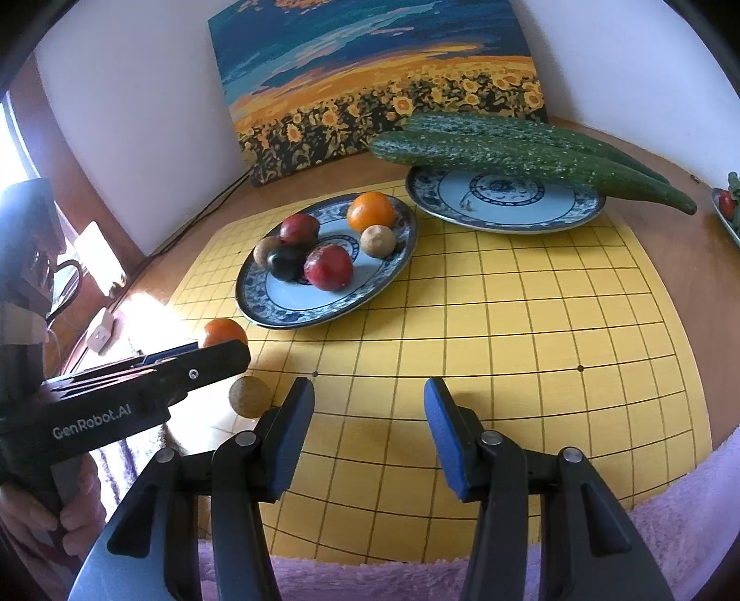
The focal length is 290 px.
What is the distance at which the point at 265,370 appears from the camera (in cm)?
17.1

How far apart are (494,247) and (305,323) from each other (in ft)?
0.440

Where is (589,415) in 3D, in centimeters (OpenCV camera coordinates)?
(10.2, 4.9, 9.6)

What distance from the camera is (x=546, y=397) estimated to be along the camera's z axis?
11.0 cm

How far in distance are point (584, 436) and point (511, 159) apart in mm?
188

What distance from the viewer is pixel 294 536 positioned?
101 millimetres

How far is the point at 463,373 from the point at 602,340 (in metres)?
0.082

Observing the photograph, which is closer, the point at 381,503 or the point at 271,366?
the point at 381,503

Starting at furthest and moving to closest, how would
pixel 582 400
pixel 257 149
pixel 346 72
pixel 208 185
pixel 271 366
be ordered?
pixel 208 185
pixel 257 149
pixel 346 72
pixel 271 366
pixel 582 400

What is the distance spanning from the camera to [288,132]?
1.237 ft

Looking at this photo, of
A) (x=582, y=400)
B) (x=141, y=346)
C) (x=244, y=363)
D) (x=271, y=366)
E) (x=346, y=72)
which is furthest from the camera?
(x=346, y=72)

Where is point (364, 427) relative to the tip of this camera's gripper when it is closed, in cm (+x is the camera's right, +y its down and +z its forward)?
(-0.4, 2.1, 0.1)

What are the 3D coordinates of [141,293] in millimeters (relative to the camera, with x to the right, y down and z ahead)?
(-368, -27, 347)

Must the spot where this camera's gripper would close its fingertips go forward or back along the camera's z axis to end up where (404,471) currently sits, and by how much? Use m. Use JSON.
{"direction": "back", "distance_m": 0.018}

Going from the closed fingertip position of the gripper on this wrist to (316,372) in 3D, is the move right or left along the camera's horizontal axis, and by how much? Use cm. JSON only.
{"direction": "left", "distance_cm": 3.2}

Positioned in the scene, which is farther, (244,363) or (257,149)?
(257,149)

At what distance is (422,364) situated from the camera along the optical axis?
0.143 m

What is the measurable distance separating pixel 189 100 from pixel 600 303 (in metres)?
0.666

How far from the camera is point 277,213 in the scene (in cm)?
31.7

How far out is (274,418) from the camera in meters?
0.089

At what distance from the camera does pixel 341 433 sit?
13.1 cm

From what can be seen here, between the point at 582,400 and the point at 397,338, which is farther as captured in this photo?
the point at 397,338

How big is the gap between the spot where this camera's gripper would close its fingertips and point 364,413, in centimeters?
1.6

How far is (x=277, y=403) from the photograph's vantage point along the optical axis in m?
0.153

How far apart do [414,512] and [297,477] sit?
6.0cm

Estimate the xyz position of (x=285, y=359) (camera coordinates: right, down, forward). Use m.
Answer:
(-0.054, 0.031, 0.172)

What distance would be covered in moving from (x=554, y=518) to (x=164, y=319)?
353mm
